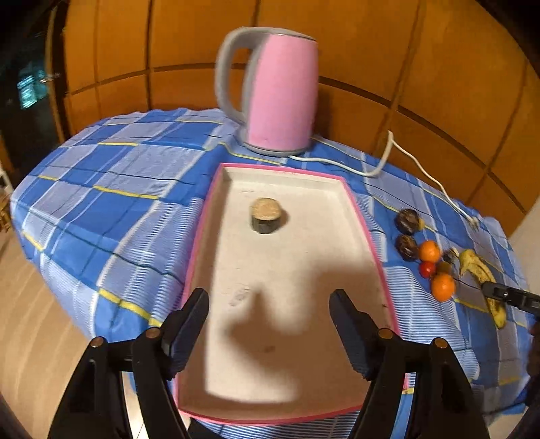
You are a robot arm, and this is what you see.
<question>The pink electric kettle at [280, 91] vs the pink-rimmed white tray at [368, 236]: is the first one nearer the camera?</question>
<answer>No.</answer>
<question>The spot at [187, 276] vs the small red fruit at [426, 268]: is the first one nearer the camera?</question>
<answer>Yes.</answer>
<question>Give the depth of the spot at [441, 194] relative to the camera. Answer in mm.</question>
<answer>416 millimetres.</answer>
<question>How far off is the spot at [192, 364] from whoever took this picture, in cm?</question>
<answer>13.8 centimetres.</answer>
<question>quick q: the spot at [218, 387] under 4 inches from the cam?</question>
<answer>No.</answer>
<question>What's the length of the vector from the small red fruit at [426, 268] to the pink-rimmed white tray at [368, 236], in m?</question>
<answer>0.115 metres.</answer>
